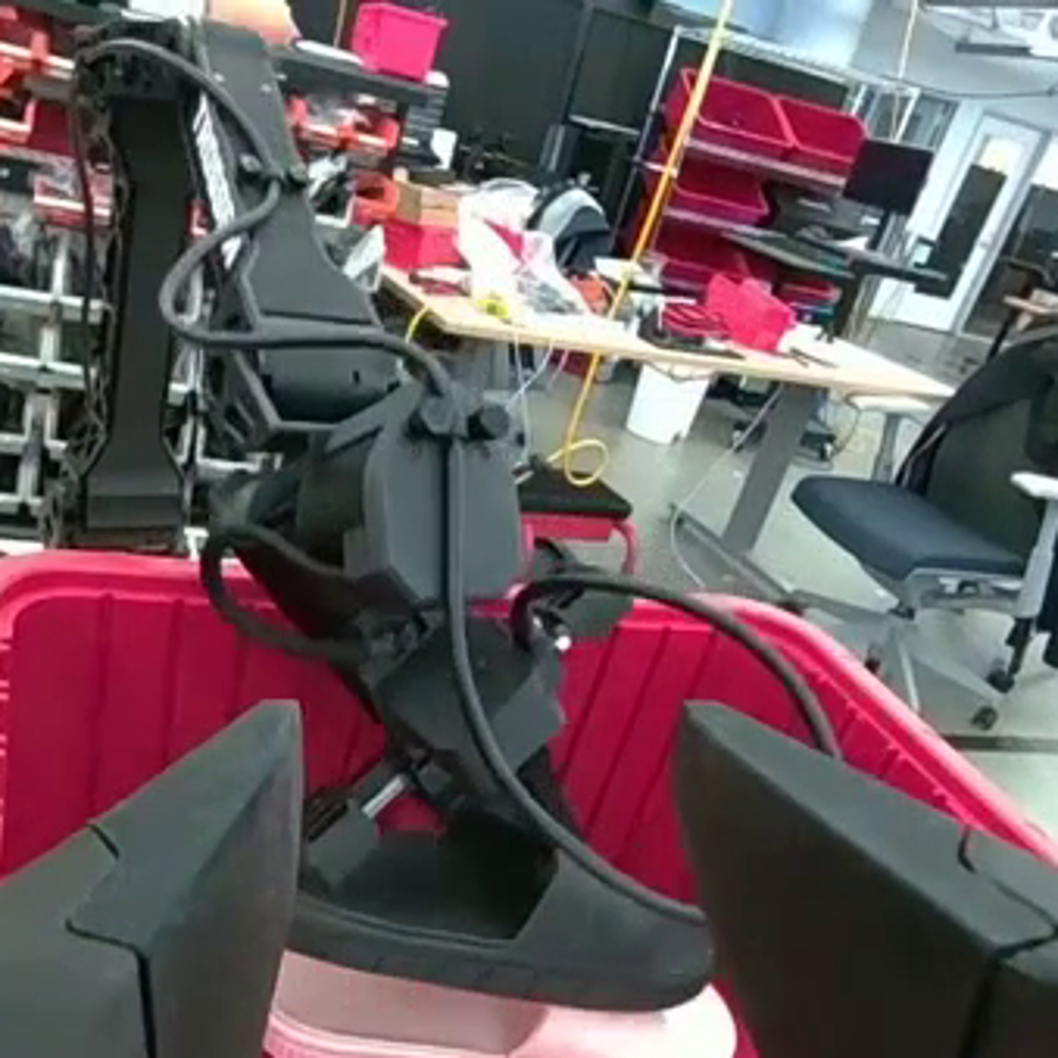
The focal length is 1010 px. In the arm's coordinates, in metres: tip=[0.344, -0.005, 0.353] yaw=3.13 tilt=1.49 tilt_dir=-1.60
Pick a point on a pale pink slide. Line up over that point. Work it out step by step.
Pale pink slide: pixel (360, 1028)
Going straight down, the gripper lands: below the picture
Offset right in the picture ≈ 0.042 m
Offset up in the picture ≈ 0.232 m
Picture right, in the arm's axes = (cos(yaw), sin(yaw)) = (cos(3.13), sin(3.13)) = (-1.000, 0.012)
Picture up, in the arm's axes = (-sin(yaw), cos(yaw)) = (-0.012, -1.000)
Move = offset right × picture right + offset up × picture up = 0.042 × (-1.000, 0.012) + 0.232 × (-0.012, -1.000) = (-0.045, -0.231) m
Goal = tip + move = (0.344, -0.005) + (-0.045, -0.231) = (0.299, -0.236) m
Distance to move = √((-0.045)² + (-0.231)²) = 0.235 m
Lined up before moving (within 0.02 m)? 0.235 ≥ 0.02, so no
